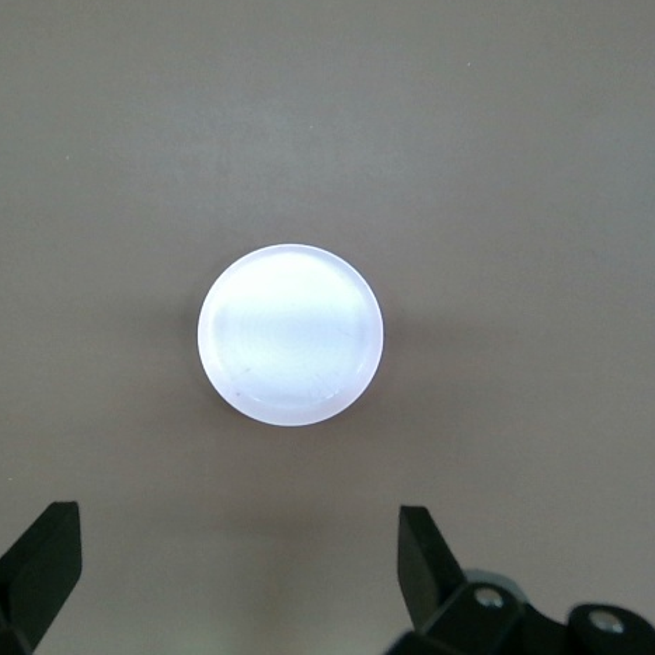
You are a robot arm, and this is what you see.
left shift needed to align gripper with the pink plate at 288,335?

No

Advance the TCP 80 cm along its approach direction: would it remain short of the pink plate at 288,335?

No

